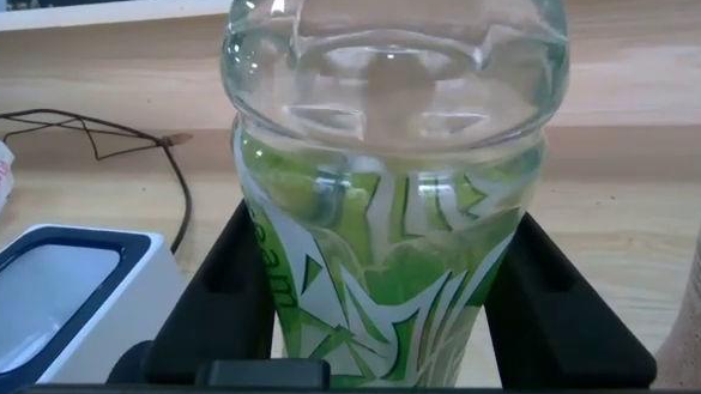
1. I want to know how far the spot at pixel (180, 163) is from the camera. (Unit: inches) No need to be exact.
19 in
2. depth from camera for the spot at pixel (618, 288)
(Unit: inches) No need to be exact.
10 in
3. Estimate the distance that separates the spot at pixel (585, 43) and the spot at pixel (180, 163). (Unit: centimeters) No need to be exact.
48 cm
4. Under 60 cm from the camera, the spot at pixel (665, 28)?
yes
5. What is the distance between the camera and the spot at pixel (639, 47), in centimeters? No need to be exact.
41 cm
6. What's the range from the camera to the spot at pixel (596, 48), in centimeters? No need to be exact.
42 cm
